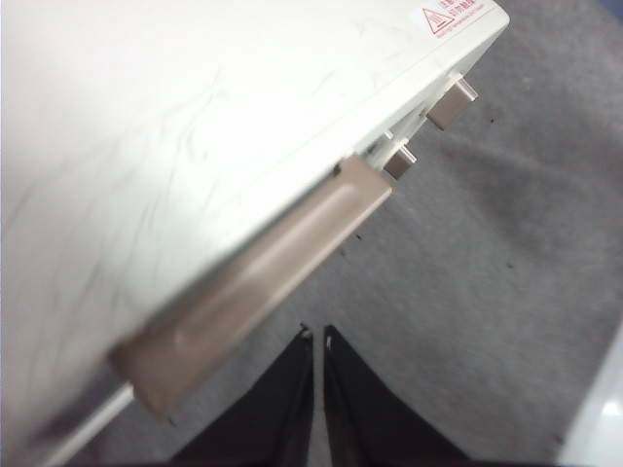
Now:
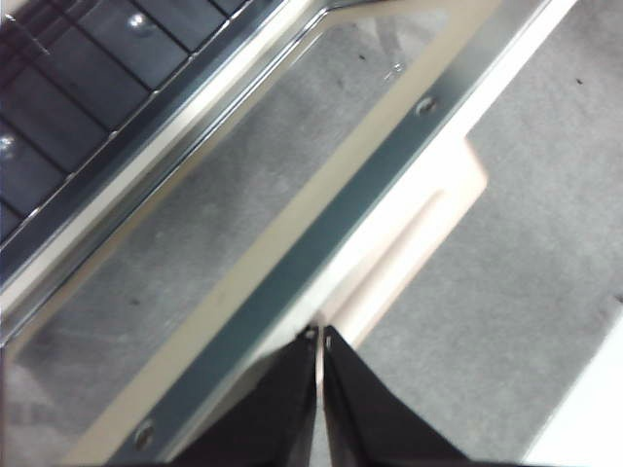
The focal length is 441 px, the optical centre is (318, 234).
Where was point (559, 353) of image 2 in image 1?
out of view
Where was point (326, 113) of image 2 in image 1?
[332, 273]
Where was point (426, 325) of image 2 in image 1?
hidden
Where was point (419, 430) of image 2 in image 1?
on the gripper
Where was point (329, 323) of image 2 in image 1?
moved
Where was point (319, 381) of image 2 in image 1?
moved
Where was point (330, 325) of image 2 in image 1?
moved
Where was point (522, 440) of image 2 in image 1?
out of view
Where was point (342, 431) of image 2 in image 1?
on the gripper
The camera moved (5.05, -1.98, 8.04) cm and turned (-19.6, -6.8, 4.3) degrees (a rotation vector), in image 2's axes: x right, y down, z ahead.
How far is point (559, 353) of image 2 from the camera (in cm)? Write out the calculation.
Same point in image 1: out of view, so can't triangulate
Depth by eye: about 30.7 cm
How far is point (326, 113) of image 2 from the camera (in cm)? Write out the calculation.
Same point in image 1: (332, 273)
Lens distortion: small
With the camera's turn undone = (332, 273) rotated by (19.6, 6.8, -4.3) degrees = (384, 116)
Parallax in x = 384 - 326 = 58 px
Pixels from centre = 384 - 318 = 66 px
Depth = (focal length * move right - pixels from centre * move ahead) / parallax = (441 * 5.05 - 66 * 8.04) / 58 = (2227.05 - 530.64) / 58 = 1696.41 / 58 = 29.2 cm
